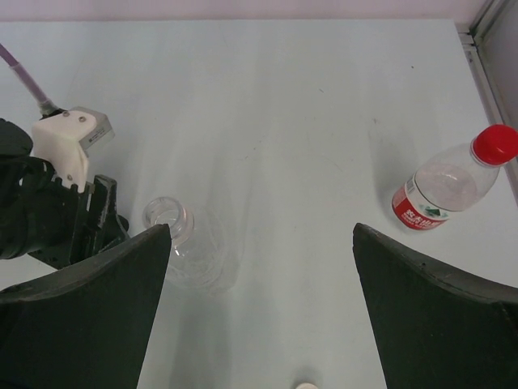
Which way, right or left, must a person slide the red cap seen at [495, 146] in this image to put it in line with the gripper?
left

In the frame, is the labelled bottle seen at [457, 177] right or left of the jaws?
right

